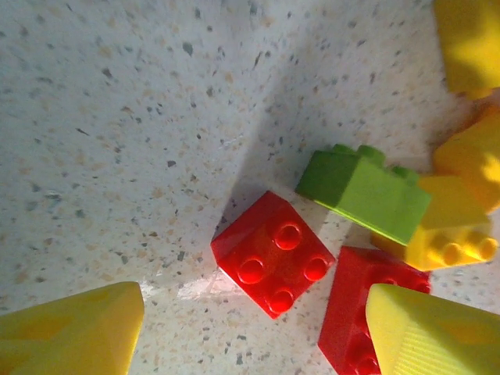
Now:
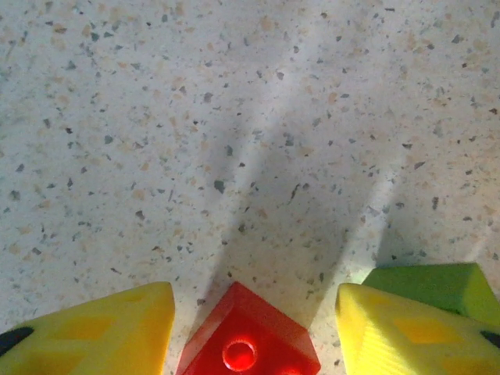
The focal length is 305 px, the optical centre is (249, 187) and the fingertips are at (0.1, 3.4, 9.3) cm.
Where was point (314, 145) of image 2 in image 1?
[275, 15]
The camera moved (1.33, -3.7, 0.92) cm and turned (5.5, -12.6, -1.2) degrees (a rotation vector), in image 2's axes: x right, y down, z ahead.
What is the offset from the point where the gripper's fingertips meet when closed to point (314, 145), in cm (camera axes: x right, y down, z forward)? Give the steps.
Match in image 1: (275, 15)
Lens distortion: small
Corrected for the turn = (275, 15) rotated by (-5.5, 12.6, 1.2) degrees = (345, 46)
Shift in y = 46 - 145 = -99 px
Pixels from centre = 46 - 187 = -141 px
Depth = (focal length * move down - pixels from centre * move ahead) / shift = (305 * (-3.7) - (-141) * 0.92) / (-99) = (-1128.5 - (-129.72)) / (-99) = -998.78 / (-99) = 10.1 cm
Right of the camera = (x - centre x) * depth / focal length = (314 - 249) * 10.1 / 305 = 2.2 cm
Down from the camera = (y - centre y) * depth / focal length = (145 - 187) * 10.1 / 305 = -1.4 cm
Offset = (right, down, depth) - fingertips = (2.2, -1.4, 10.1) - (0.1, 3.4, 9.3) = (2.1, -4.8, 0.8) cm
Between the fingers? no
